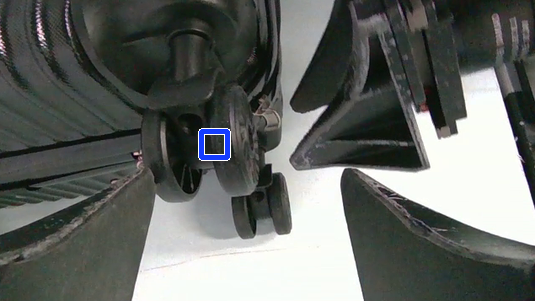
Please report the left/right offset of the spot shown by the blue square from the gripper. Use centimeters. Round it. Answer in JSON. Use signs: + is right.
{"right_cm": -1}

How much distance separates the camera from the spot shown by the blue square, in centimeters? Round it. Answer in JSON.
{"value_cm": 15}

